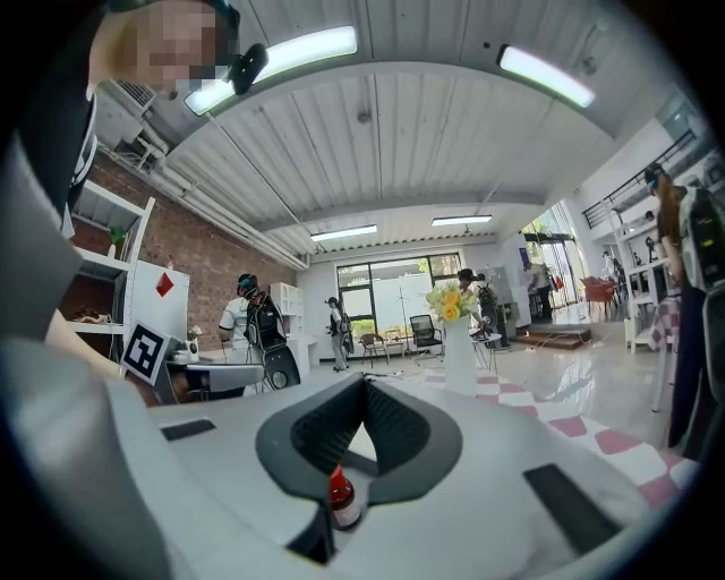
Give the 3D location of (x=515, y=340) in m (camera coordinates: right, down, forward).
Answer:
(3.879, 1.402, 3.327)

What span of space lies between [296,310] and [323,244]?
184.4 centimetres

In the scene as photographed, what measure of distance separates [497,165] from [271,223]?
3971mm

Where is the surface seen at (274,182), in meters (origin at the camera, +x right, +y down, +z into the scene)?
(-1.236, -1.449, 2.073)

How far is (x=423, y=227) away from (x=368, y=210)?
1784mm

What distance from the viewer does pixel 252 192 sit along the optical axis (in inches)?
84.67

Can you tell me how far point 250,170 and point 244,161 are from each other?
0.565 feet

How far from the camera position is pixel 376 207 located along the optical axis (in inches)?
106.33

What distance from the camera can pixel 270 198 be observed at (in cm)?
238.7

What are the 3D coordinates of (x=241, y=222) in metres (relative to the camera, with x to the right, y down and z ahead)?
(-1.849, -0.960, 2.244)

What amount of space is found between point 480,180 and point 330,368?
185.40 inches

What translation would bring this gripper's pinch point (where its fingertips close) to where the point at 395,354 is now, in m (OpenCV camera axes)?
(0.864, 1.684, 3.960)

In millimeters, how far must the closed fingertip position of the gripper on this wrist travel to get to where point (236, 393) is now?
215

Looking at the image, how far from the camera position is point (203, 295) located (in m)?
1.90

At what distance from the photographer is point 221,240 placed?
2298 mm

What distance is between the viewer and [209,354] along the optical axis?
1619mm

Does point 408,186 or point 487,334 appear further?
point 408,186

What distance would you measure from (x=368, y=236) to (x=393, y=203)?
150.8 centimetres

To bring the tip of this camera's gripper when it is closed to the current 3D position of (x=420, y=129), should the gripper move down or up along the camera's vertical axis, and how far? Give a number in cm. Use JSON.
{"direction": "up", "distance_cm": 179.7}

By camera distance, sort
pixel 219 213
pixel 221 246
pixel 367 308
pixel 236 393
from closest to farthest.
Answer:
pixel 236 393 → pixel 219 213 → pixel 221 246 → pixel 367 308

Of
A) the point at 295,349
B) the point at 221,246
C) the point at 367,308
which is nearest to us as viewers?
the point at 221,246

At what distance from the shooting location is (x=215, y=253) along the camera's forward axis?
7.149 feet

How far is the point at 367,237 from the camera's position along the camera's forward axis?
420.4 cm

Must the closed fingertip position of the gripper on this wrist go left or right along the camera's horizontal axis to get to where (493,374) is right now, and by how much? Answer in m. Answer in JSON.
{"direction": "right", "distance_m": 0.495}

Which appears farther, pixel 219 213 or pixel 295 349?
pixel 295 349

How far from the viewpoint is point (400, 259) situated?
465.6 cm

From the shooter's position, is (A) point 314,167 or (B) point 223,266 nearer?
(A) point 314,167
